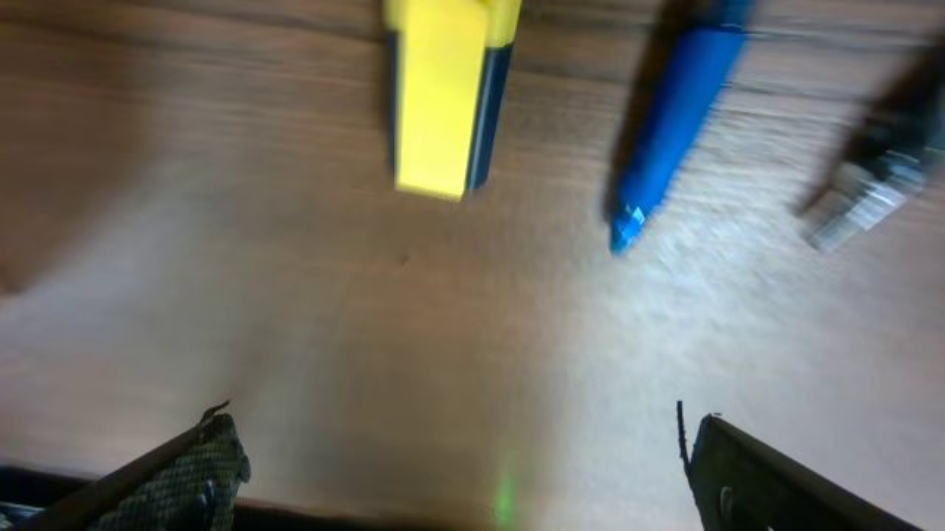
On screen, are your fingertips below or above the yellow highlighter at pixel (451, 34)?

Below.

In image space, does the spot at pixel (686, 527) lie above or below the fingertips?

Below.

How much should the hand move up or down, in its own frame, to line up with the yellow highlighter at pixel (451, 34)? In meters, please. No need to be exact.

0.07 meters up.

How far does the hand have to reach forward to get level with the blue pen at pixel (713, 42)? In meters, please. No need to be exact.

Roughly 0.03 meters.

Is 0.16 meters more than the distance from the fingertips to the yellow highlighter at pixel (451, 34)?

Yep.

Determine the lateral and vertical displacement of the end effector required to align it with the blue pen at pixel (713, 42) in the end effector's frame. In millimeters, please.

46 millimeters right, then 72 millimeters up.

